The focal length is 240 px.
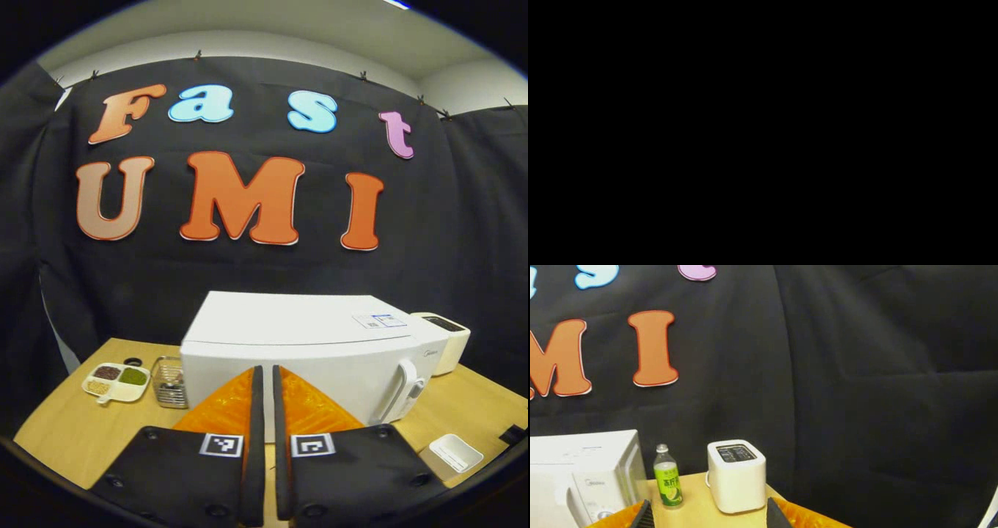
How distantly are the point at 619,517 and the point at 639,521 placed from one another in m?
0.01

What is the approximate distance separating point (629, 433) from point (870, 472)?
0.76m

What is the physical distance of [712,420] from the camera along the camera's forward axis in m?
0.86

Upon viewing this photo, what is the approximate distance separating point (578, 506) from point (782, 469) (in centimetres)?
84.4

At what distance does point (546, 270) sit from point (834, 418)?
1340 millimetres

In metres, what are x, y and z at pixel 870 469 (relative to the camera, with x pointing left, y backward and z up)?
(-0.379, -0.727, -0.273)

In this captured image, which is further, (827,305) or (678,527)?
(827,305)

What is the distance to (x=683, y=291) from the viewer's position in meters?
0.80

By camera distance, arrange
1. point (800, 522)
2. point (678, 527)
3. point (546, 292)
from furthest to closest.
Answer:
point (546, 292) → point (678, 527) → point (800, 522)

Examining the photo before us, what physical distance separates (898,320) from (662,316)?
0.81 meters

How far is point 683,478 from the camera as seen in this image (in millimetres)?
722

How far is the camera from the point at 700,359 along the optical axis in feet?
2.74

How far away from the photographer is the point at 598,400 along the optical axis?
0.67 m

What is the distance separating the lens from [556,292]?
545 millimetres

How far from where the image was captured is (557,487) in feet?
0.82

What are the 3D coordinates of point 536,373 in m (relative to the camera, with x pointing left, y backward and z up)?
(0.781, -0.537, 0.099)

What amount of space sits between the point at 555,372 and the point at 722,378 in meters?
0.63

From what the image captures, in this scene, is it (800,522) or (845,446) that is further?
(845,446)

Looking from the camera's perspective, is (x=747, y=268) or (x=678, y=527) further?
(x=747, y=268)

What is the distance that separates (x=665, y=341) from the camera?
77.0 centimetres

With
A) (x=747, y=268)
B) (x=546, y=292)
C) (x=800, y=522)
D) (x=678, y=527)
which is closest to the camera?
(x=800, y=522)

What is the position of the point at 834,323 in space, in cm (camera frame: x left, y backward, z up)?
(-28.3, -83.7, 30.8)

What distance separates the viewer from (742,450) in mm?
594
